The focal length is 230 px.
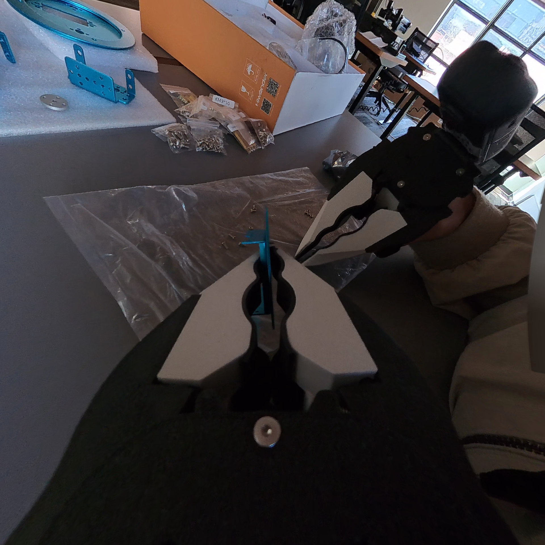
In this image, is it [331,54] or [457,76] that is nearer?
[457,76]

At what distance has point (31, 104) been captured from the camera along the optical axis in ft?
0.681

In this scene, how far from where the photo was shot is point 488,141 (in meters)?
0.138

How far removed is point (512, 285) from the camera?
253 millimetres

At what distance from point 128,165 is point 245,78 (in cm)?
23.0

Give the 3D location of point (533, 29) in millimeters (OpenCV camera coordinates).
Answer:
(4140, -3861, 3631)

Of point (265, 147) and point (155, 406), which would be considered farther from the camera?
point (265, 147)

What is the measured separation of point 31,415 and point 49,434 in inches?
0.53

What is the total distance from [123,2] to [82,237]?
9.588ft

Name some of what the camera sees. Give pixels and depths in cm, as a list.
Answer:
- beige sleeve (471, 236): 24.1 cm
- thin blue plate (266, 283): 12.2 cm

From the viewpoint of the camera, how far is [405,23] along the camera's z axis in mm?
3075

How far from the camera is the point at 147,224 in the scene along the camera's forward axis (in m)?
0.186

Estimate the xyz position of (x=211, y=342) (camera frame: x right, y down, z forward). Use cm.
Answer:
(-2.0, 2.3, 7.4)

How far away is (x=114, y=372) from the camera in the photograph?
0.213ft

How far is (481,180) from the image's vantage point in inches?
66.13

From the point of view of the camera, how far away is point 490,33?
12.767ft

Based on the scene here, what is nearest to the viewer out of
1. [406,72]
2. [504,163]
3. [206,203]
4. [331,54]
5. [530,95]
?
[530,95]

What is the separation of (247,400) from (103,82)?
0.334m
